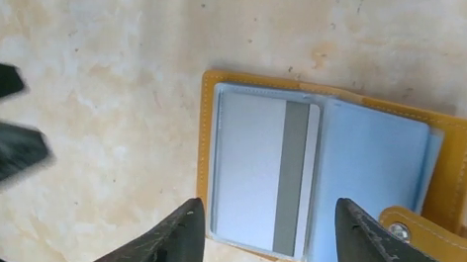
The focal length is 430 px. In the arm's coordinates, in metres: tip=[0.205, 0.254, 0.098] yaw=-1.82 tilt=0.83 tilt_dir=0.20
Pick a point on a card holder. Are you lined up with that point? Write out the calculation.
Card holder: pixel (306, 143)
Spot straight below the gripper: (329, 173)
Gap right in the image ≈ -0.017 m
Gap up in the image ≈ 0.012 m
Image right, in the arm's axes = (cos(yaw), sin(yaw)) = (cos(-1.82), sin(-1.82)) = (-0.247, -0.969)
Image up, in the arm's axes = (-sin(yaw), cos(yaw)) = (0.969, -0.247)
Move = gap right × image right + gap up × image up = -0.017 × (-0.247, -0.969) + 0.012 × (0.969, -0.247) = (0.016, 0.014) m
Target = tip + move = (0.205, 0.254) + (0.016, 0.014) = (0.221, 0.268) m
Length of the move = √(0.016² + 0.014²) = 0.021 m
Lined up (within 0.02 m)? 0.021 ≥ 0.02, so no
